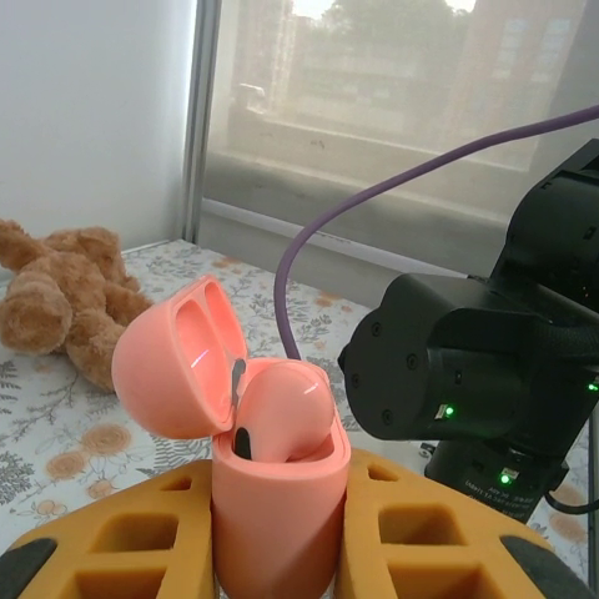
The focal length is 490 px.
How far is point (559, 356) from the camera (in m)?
0.206
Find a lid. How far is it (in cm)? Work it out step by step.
Location: (180, 355)
Edge pixels: (151, 308), (221, 432)
Span in the image = √((221 - 151)² + (432 - 308)²) = 142 px
Real span ≈ 2.1 cm
Depth = focal length · real span / span in the image = 490 · 2.1 / 142 = 7.2 cm
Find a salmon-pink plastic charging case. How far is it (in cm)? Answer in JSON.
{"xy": [277, 512], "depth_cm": 6.7}
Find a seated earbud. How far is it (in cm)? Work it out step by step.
Location: (286, 408)
Edge pixels: (237, 408), (334, 414)
Span in the image = √((334 - 237)² + (414 - 408)²) = 97 px
Real span ≈ 1.5 cm
Depth = focal length · real span / span in the image = 490 · 1.5 / 97 = 7.6 cm
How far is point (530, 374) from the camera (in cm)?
21.0
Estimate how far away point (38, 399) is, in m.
0.455
